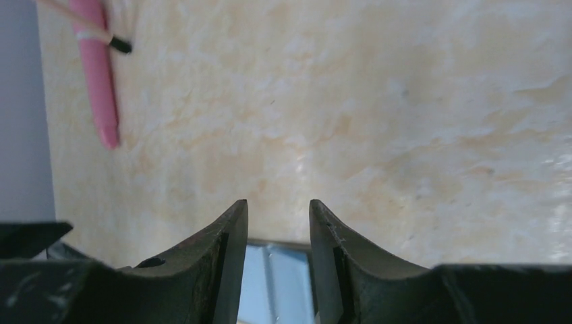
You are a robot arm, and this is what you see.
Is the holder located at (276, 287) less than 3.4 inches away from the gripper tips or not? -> no
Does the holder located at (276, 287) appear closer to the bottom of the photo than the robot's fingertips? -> yes
